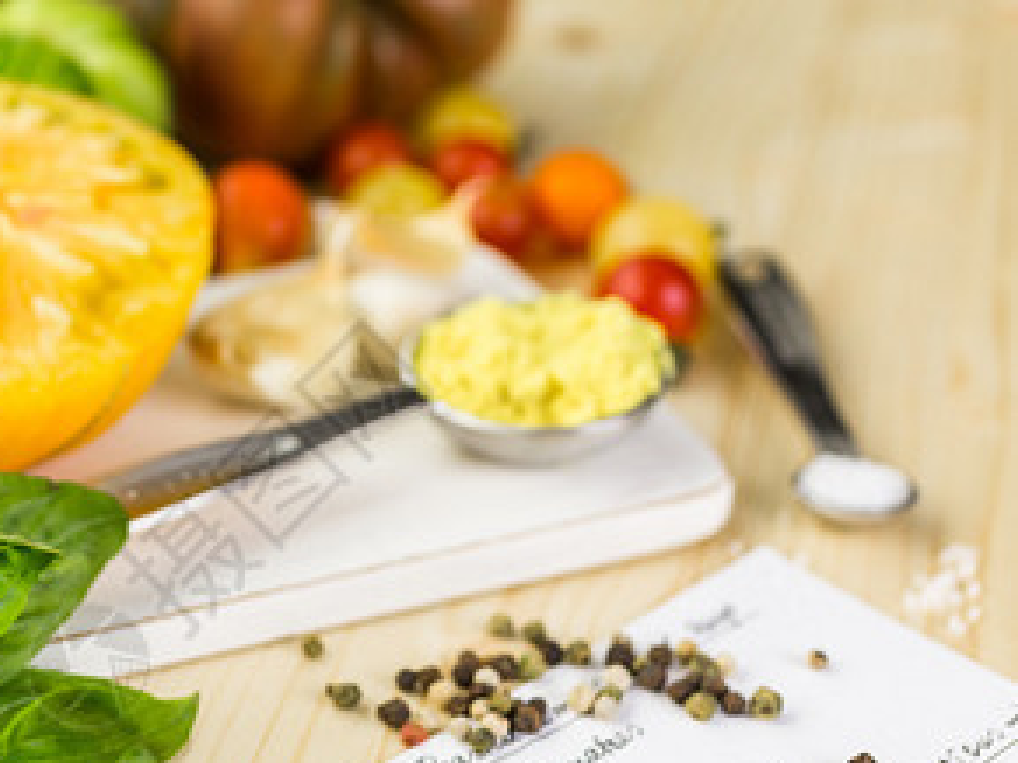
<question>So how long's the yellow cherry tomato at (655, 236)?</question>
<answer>around 3 cm</answer>
